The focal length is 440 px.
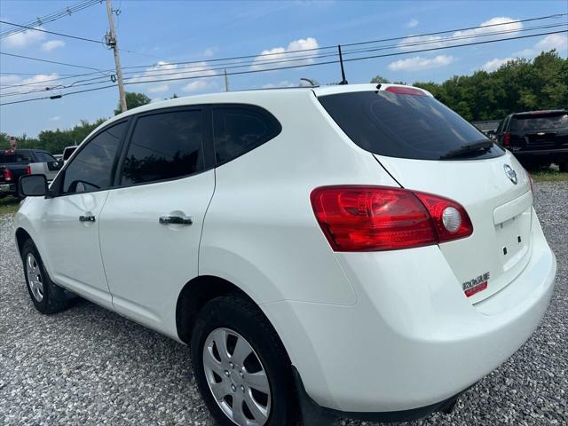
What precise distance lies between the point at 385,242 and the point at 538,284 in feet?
3.34

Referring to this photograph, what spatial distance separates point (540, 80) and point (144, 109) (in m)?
69.7

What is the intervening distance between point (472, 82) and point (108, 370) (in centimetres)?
7822

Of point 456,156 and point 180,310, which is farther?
point 180,310

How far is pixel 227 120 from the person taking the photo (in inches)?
90.0

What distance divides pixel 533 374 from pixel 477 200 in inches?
57.1

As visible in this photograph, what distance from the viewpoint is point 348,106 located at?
197cm

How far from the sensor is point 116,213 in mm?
2797

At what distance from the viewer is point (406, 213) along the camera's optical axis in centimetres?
166

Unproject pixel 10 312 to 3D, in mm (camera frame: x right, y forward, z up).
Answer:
(-2773, 4461, -1011)

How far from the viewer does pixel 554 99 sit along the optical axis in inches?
2232

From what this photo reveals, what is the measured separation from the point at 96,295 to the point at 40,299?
150 centimetres

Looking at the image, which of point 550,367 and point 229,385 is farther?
point 550,367

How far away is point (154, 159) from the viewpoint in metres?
2.68

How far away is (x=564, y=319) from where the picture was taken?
3.34 meters

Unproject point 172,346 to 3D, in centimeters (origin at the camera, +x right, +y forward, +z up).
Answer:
(-85, 334, -101)

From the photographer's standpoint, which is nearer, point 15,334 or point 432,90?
point 15,334

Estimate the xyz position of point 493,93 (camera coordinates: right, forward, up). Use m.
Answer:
(32.19, 67.56, 18.31)

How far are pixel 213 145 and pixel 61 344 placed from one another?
2362mm

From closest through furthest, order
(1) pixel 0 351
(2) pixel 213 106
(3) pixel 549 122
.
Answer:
(2) pixel 213 106
(1) pixel 0 351
(3) pixel 549 122

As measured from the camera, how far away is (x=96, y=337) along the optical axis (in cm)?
362

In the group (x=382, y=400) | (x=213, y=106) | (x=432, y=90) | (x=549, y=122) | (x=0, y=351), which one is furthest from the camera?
(x=432, y=90)

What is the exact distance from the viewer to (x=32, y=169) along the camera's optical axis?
1395cm
